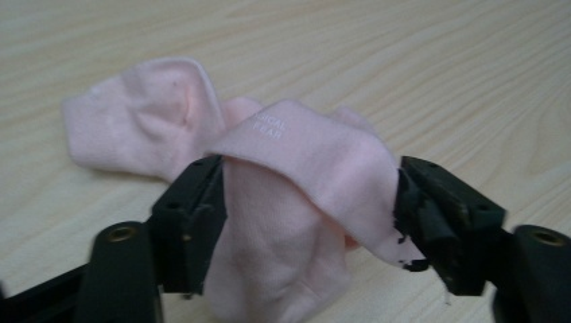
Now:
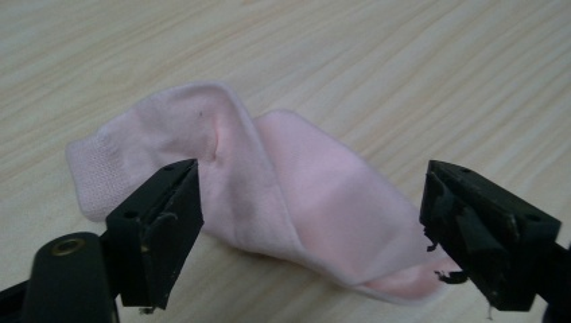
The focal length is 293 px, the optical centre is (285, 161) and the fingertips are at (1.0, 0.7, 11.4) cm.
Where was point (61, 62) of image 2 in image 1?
[66, 41]
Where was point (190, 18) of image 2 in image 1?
[182, 21]
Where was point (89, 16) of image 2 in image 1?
[96, 9]
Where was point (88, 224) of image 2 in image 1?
[73, 167]
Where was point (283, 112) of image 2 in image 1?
[247, 98]
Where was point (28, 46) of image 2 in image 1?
[39, 25]
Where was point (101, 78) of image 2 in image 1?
[100, 58]
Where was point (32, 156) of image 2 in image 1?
[30, 112]
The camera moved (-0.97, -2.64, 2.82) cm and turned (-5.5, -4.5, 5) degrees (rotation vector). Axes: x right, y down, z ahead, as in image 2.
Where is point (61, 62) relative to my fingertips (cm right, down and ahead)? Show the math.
Match in image 1: (66, 41)
Lens distortion: small
Corrected for the turn = (66, 41) rotated by (5.5, 4.5, -5) degrees = (82, 33)
Shift in y = 33 - 62 = -29 px
Pixels from centre = 33 - 161 = -128 px
Depth = (focal length * move down - pixels from centre * move ahead) / shift = (293 * (-2.64) - (-128) * 2.82) / (-29) = (-773.52 - (-360.96)) / (-29) = -412.56 / (-29) = 14.2 cm
Right of the camera ≈ -11.0 cm
Down from the camera ≈ -4.9 cm
From the fingertips = (right, down, depth) - fingertips = (-11.0, -4.9, 14.2) - (1.0, 0.7, 11.4) = (-12.0, -5.6, 2.8) cm
Would the fingertips close on that exact spot? no
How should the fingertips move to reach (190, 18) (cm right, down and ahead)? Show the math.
Match in image 1: (182, 21)
Lens distortion: small
Corrected for the turn = (182, 21) rotated by (5.5, 4.5, -5) degrees = (190, -2)
Shift in y = -2 - 18 = -20 px
Pixels from centre = -2 - 161 = -163 px
Depth = (focal length * move down - pixels from centre * move ahead) / shift = (293 * (-2.64) - (-163) * 2.82) / (-20) = (-773.52 - (-459.66)) / (-20) = -313.86 / (-20) = 15.7 cm
Right of the camera = (x - centre x) * depth / focal length = (190 - 285) * 15.7 / 293 = -5.1 cm
Down from the camera = (y - centre y) * depth / focal length = (18 - 161) * 15.7 / 293 = -7.7 cm
From the fingertips = (right, down, depth) - fingertips = (-5.1, -7.7, 15.7) - (1.0, 0.7, 11.4) = (-6.1, -8.4, 4.3) cm
Would the fingertips close on that exact spot? no
